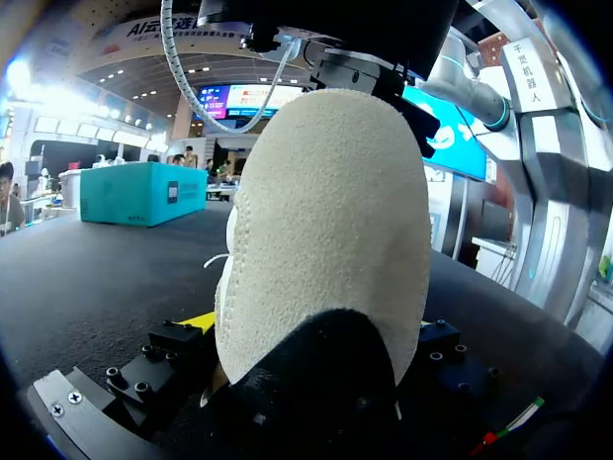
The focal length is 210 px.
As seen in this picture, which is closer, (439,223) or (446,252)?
(446,252)

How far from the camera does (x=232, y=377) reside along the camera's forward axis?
0.168ft

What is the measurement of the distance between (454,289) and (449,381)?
0.239 meters

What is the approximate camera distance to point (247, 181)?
0.188 feet

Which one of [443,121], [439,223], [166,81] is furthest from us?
[166,81]

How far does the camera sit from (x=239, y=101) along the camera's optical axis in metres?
5.798

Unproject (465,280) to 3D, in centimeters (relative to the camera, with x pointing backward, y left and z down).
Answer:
(-25.2, -24.9, 7.8)

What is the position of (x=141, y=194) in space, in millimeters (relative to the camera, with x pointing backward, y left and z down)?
(-339, 349, -77)

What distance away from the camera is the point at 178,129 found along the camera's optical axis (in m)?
5.252

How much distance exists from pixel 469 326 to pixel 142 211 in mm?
563

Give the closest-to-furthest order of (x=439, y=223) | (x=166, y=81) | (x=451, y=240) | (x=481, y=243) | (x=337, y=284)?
1. (x=337, y=284)
2. (x=481, y=243)
3. (x=451, y=240)
4. (x=439, y=223)
5. (x=166, y=81)

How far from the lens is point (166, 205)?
1.378ft

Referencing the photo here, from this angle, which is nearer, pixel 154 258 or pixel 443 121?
pixel 154 258

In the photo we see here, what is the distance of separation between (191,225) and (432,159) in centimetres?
163.4

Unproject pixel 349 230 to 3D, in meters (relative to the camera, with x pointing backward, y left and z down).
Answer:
(-0.051, -0.011, 0.000)

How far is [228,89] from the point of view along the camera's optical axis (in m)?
5.642

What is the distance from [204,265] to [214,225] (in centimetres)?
24.8

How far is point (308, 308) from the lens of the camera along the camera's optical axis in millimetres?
50

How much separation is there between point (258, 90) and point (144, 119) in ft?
12.993

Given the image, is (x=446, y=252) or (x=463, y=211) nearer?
(x=463, y=211)

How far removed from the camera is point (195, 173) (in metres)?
0.578

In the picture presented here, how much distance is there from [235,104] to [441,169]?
22.017 feet

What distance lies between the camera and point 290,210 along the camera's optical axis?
0.174 feet
